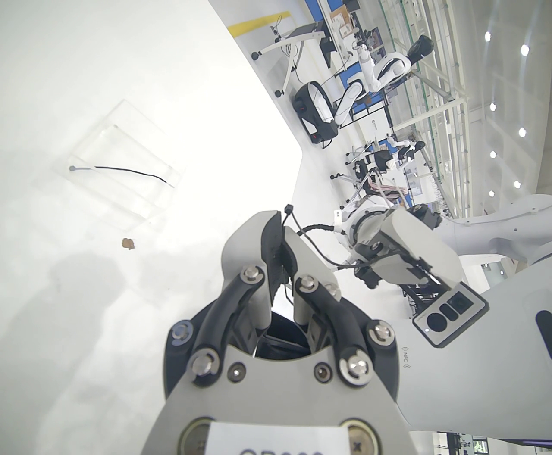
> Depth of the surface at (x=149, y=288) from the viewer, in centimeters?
I'd say 23.1 centimeters.
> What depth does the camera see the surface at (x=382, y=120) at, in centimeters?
It's roughly 406.0 centimeters from the lens.
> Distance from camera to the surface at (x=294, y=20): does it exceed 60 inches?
Yes.
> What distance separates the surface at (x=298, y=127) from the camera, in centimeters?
Roughly 244.8 centimeters from the viewpoint.
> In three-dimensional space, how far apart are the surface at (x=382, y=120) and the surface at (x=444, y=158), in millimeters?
That's roughly 2162 millimeters.
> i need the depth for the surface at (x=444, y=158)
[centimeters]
The camera is 484.8 centimeters from the surface at (x=444, y=158).
